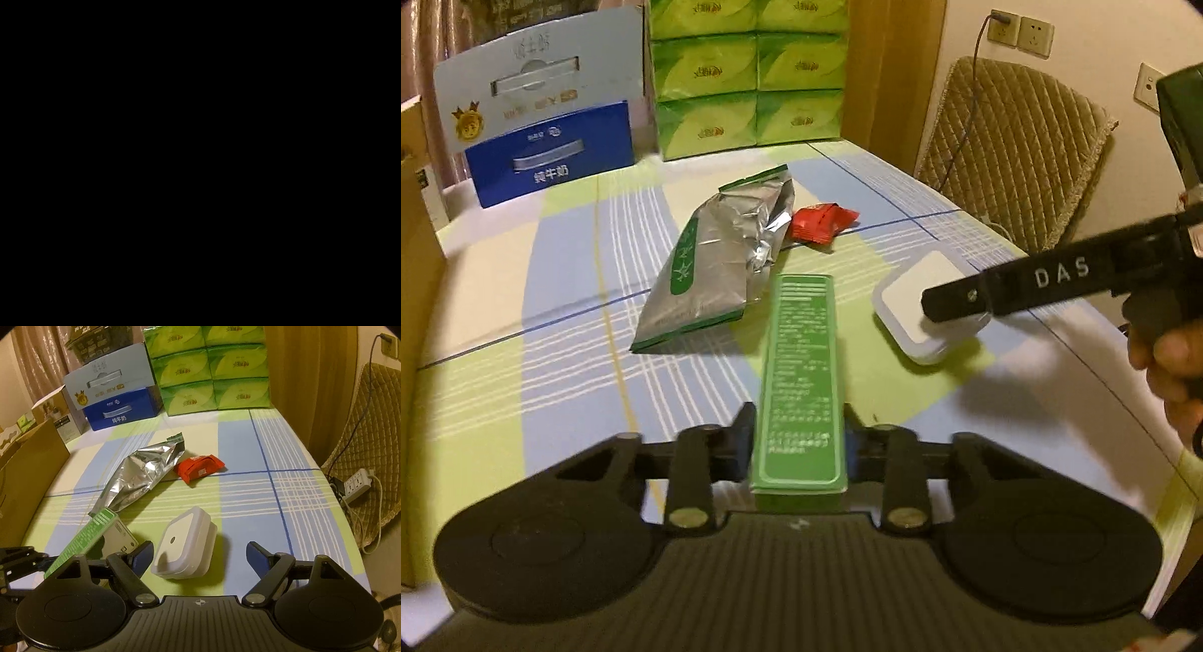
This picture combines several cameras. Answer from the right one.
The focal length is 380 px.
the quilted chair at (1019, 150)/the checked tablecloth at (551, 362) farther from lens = quilted chair
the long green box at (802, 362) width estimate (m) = 0.030
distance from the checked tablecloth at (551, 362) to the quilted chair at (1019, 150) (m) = 0.866
